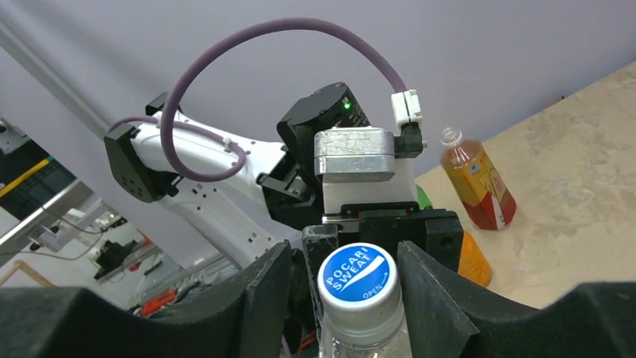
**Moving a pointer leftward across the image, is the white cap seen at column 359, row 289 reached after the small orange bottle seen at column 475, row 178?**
Yes

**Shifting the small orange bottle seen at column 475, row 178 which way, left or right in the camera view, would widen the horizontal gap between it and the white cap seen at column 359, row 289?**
Right

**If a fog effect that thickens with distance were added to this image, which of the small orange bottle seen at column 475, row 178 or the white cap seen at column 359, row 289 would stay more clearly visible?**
The white cap

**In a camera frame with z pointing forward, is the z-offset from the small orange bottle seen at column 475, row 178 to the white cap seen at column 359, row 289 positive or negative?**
Negative

